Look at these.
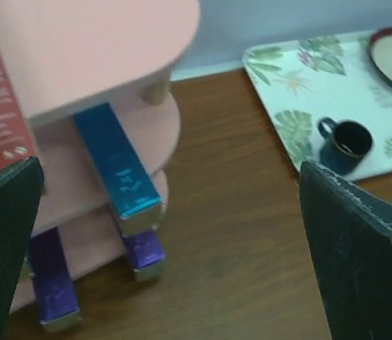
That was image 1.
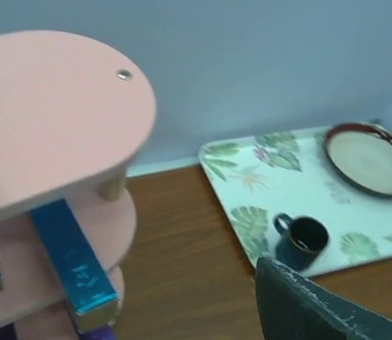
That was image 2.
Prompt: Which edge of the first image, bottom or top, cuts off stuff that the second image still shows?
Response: top

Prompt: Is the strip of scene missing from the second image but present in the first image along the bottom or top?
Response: bottom

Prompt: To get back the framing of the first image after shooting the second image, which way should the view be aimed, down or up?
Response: down

